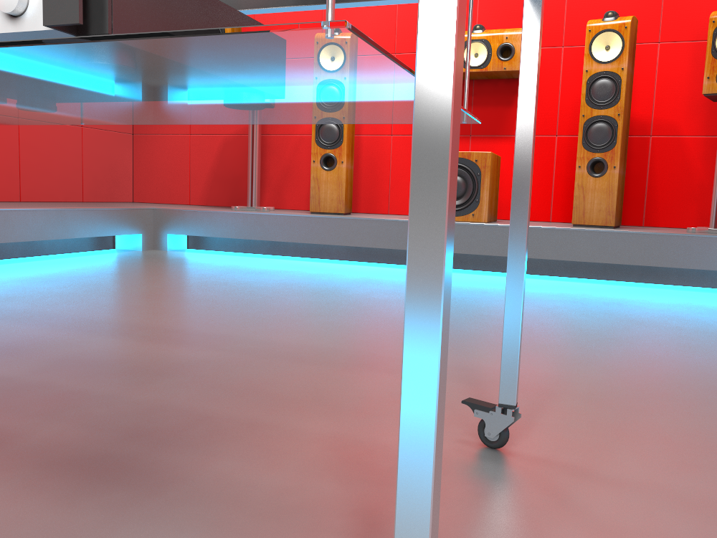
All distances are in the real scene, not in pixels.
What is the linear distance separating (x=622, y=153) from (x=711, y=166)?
66cm

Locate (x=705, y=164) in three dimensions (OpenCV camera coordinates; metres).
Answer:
(1.87, -0.56, 3.43)

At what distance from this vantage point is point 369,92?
0.66 metres

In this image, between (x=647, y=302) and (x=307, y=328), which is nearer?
(x=307, y=328)

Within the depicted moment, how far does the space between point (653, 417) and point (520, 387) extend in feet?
0.81

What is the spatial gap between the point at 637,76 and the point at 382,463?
3303mm

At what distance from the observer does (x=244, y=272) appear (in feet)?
9.50

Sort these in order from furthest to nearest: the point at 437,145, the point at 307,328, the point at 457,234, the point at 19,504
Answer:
the point at 457,234
the point at 307,328
the point at 19,504
the point at 437,145

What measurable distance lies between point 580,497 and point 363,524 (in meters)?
0.29

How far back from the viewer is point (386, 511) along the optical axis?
0.75m

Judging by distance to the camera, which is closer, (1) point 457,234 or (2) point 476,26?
(1) point 457,234

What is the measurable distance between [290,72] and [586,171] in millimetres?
2863

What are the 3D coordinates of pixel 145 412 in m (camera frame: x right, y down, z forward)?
(-0.35, 0.24, 1.04)

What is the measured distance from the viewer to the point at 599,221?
314cm

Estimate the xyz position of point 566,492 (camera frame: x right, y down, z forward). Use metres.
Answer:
(0.27, 0.29, 0.81)

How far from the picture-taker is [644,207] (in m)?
3.55

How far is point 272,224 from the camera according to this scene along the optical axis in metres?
3.48

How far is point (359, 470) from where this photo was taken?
2.81 feet

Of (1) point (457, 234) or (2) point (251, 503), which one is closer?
(2) point (251, 503)

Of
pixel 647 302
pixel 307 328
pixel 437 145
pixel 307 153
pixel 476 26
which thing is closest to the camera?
pixel 437 145

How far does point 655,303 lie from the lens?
7.91 feet

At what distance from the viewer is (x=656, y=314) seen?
85.5 inches

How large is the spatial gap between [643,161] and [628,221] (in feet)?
1.11
